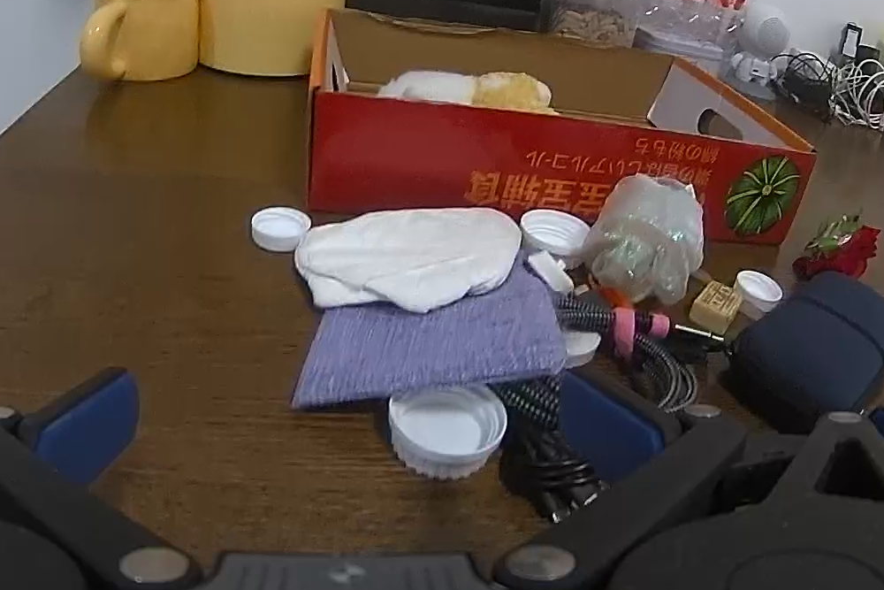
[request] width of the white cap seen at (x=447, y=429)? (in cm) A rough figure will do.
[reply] approximately 4cm
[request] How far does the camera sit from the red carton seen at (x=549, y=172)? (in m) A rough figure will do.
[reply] approximately 0.35m
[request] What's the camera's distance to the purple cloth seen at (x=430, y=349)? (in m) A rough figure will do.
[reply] approximately 0.24m
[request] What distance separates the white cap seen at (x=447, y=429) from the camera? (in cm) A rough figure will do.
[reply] approximately 21cm
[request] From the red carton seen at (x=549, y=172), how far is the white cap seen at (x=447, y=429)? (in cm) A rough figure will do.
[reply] approximately 18cm
